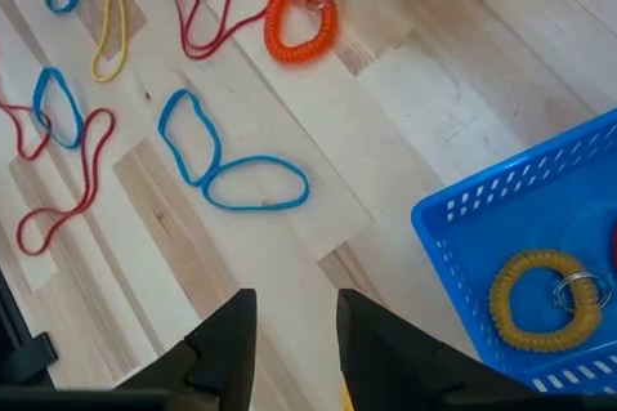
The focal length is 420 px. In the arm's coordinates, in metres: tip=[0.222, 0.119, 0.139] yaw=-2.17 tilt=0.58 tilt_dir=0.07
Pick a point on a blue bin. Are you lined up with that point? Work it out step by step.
Blue bin: at (546, 200)
Where the gripper would land: (370, 286)
Error right in the image ≈ 0.092 m
Error up in the image ≈ 0.047 m
Image right, in the arm's axes = (cos(yaw), sin(yaw)) = (cos(-2.17), sin(-2.17)) = (-0.564, -0.826)
Image up, in the arm's axes = (-sin(yaw), cos(yaw)) = (0.826, -0.564)
Move = error right × image right + error up × image up = 0.092 × (-0.564, -0.826) + 0.047 × (0.826, -0.564) = (-0.013, -0.102) m
Target = tip + move = (0.222, 0.119) + (-0.013, -0.102) = (0.209, 0.017) m
Distance to move = √((-0.013)² + (-0.102)²) = 0.103 m
Lined up (within 0.02 m)? 0.103 ≥ 0.02, so no
